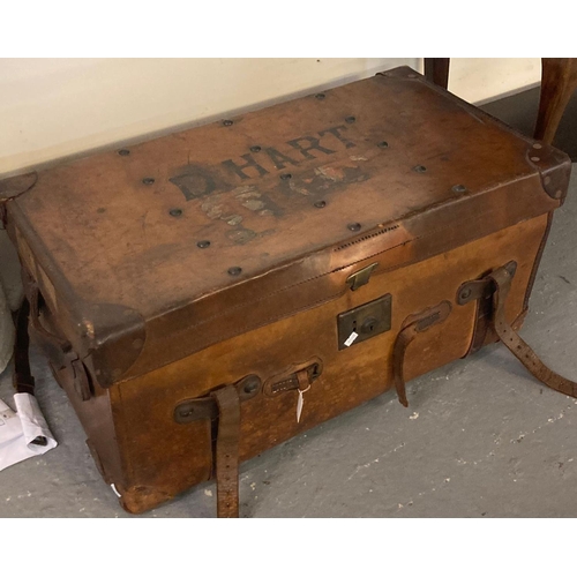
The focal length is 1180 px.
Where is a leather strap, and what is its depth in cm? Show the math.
Location: (227, 450)
Edges: (227, 386), (227, 516)
Apparent span = 516 − 386 = 130 px
Physical span ≈ 18.2 cm
Distance from the camera = focal length × physical span / apparent span = 1180 × 18.2 / 130 = 165.2 cm
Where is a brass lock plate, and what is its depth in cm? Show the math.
Location: (364, 322)
Edges: (338, 339), (391, 304)
Apparent span = √((391 − 338)² + (339 − 304)²) = 64 px
Physical span ≈ 9.2 cm
Distance from the camera = focal length × physical span / apparent span = 1180 × 9.2 / 64 = 169.6 cm
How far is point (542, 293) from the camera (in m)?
2.045
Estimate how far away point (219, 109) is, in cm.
204.4
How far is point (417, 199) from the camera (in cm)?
166.7
